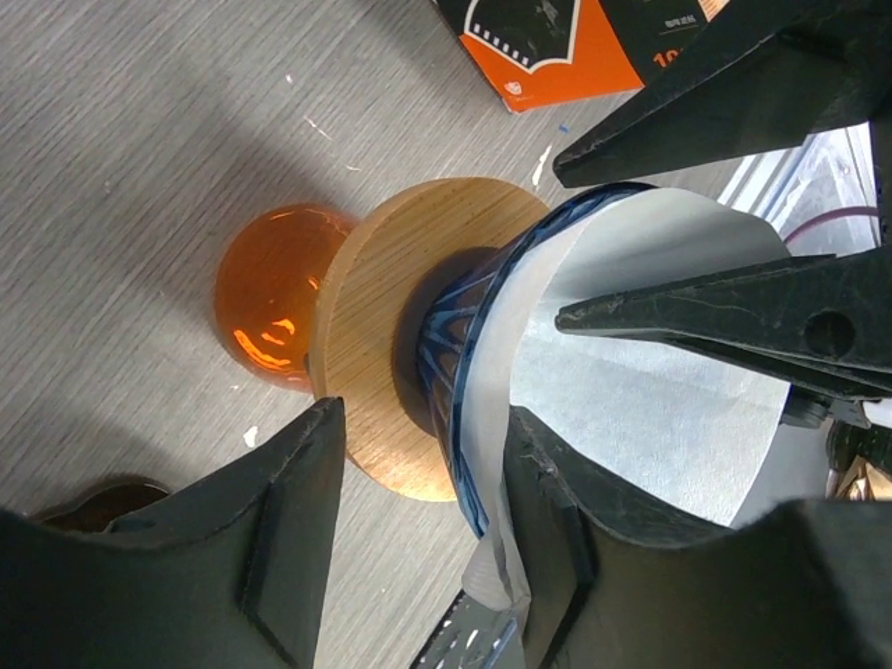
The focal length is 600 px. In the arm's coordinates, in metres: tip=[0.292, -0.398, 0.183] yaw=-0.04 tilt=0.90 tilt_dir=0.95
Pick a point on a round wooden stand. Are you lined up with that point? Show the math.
Round wooden stand: pixel (441, 226)
Where the gripper would land if it went straight down: (378, 393)
Gap right in the picture ≈ 0.020 m
Gap up in the picture ≈ 0.046 m
Picture right, in the arm's axes = (cos(yaw), sin(yaw)) = (cos(-0.04), sin(-0.04)) = (0.999, -0.040)
Picture up, in the arm's axes = (-sin(yaw), cos(yaw)) = (0.040, 0.999)
Move = gap right × picture right + gap up × picture up = 0.020 × (0.999, -0.040) + 0.046 × (0.040, 0.999) = (0.022, 0.045) m
Target = tip + move = (0.292, -0.398) + (0.022, 0.045) = (0.314, -0.353) m
Length of the move = √(0.022² + 0.045²) = 0.050 m
Lined up (within 0.02 m)? 0.050 ≥ 0.02, so no
